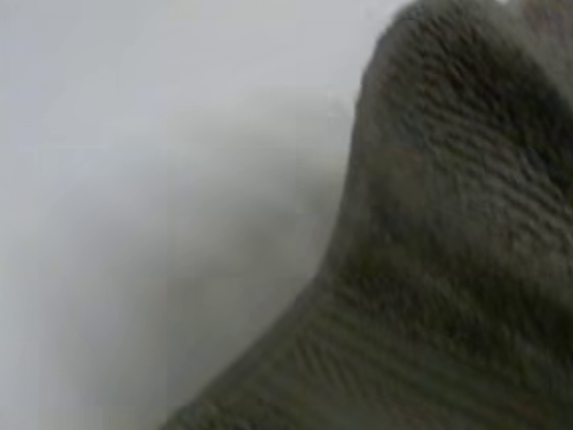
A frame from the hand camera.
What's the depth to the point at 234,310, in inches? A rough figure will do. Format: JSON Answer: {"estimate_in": 10}
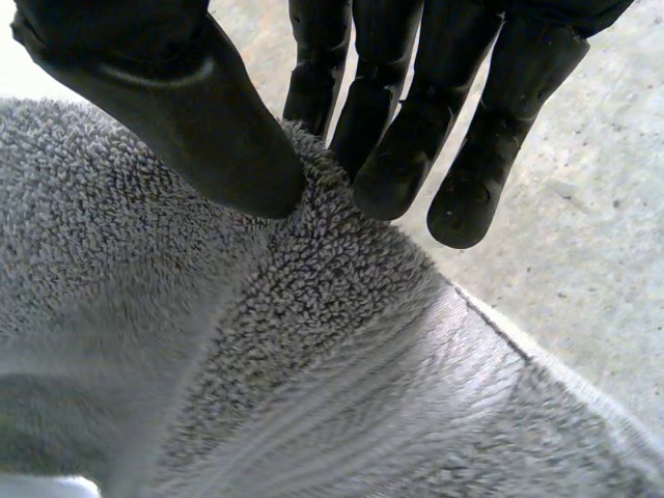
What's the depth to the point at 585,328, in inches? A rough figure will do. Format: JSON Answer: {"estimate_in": 23}
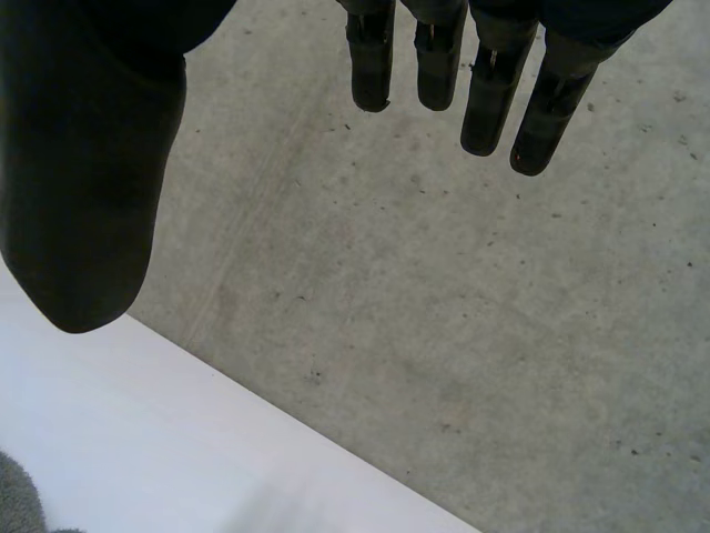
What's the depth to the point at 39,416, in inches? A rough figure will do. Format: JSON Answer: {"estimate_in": 17}
